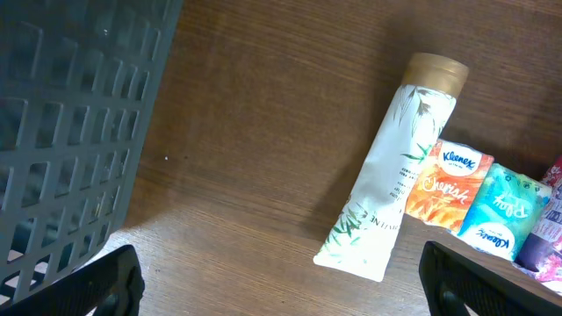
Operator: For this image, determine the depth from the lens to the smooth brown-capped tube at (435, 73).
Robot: 231 millimeters.
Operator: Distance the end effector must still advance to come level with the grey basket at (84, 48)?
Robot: 113 millimeters.
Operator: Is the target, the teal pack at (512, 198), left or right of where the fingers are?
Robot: Right.
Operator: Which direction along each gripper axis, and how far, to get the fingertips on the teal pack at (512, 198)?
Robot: Right 200 millimeters, down 67 millimeters and forward 134 millimeters.
